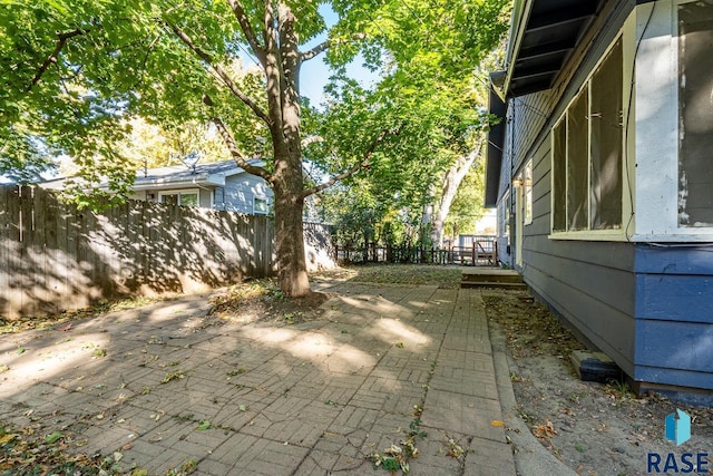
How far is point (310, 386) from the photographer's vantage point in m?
2.80

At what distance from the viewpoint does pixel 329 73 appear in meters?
8.78

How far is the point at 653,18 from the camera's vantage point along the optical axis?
2412 millimetres

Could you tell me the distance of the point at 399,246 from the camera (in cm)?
1539

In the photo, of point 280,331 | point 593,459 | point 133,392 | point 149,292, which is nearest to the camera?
point 593,459

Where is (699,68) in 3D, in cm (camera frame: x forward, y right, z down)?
(234, 237, -117)

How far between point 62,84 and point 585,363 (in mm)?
7010

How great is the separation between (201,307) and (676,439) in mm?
5876

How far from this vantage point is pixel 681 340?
233 cm

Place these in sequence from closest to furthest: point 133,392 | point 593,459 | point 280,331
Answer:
1. point 593,459
2. point 133,392
3. point 280,331

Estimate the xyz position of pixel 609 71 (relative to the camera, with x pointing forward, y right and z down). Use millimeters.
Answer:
(3047, 2285, -1496)

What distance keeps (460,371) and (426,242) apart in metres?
13.2

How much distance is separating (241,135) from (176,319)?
4.78m

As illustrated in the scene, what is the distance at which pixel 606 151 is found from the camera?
309 cm

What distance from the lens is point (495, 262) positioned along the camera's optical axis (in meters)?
15.9

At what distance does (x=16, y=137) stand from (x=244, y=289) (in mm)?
5790

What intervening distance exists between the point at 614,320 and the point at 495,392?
1.18 meters

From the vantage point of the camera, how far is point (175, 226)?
23.3ft

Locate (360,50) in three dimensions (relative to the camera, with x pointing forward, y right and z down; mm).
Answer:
(8148, 94, -4512)

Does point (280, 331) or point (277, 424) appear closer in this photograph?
point (277, 424)

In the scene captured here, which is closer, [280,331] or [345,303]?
[280,331]

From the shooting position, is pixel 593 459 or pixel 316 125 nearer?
pixel 593 459

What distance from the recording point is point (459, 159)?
17688 millimetres
